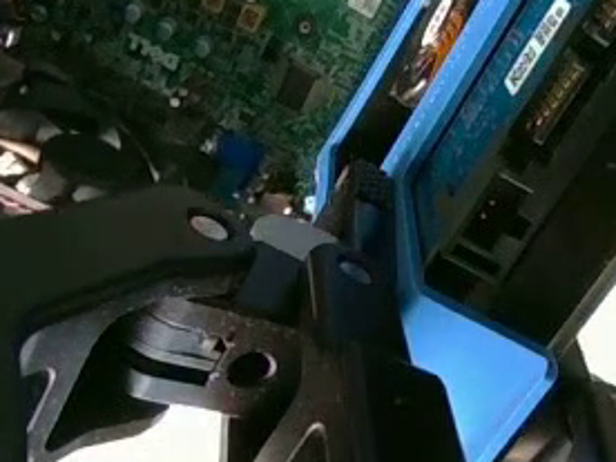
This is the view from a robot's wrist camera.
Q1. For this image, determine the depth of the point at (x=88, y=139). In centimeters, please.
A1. 38.3 cm

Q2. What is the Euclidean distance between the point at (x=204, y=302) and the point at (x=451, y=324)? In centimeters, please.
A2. 3.6 cm

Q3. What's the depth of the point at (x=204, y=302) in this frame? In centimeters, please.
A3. 11.1 cm

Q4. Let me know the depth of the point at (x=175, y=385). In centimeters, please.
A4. 11.1 cm

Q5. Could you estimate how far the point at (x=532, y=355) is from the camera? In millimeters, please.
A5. 127 mm

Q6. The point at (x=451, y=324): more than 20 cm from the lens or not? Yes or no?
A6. no

